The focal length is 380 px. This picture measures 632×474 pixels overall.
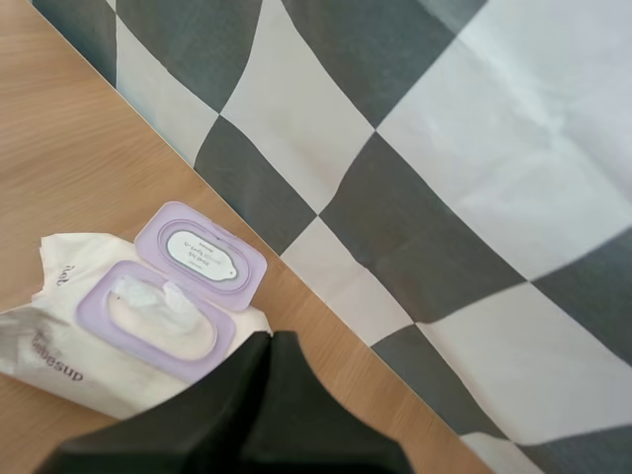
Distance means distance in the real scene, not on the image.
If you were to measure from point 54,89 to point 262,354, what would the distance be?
48.5cm

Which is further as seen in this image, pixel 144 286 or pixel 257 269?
pixel 257 269

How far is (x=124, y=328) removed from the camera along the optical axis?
27.7 cm

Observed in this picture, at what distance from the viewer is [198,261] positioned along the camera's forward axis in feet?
1.122

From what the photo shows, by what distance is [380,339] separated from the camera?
0.459 m

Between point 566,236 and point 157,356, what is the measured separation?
0.968 feet

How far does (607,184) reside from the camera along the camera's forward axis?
0.227 metres

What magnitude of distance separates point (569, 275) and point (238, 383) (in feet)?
0.863

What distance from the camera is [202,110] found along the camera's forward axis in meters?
0.424

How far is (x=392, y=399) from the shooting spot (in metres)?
0.450

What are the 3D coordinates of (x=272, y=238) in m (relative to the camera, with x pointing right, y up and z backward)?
(-0.056, 0.003, -0.466)

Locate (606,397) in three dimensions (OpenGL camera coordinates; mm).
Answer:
(233, -127, -307)

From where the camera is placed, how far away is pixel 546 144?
0.768 ft

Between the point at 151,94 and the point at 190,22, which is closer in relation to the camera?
the point at 190,22

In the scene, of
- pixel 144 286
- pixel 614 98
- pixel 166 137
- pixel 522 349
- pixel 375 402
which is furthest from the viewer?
pixel 166 137

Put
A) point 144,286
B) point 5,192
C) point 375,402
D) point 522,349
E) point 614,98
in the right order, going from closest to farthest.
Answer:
point 614,98
point 144,286
point 522,349
point 5,192
point 375,402

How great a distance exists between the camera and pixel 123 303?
287 mm

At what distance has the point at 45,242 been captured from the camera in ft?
1.046

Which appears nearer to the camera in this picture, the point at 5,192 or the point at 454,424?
the point at 5,192

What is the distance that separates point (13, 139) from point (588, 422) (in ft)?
1.978

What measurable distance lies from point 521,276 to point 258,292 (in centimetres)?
26.8

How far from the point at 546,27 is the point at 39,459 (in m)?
0.437

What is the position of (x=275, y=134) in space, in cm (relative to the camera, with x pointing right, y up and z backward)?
(-4.5, 11.0, -39.6)
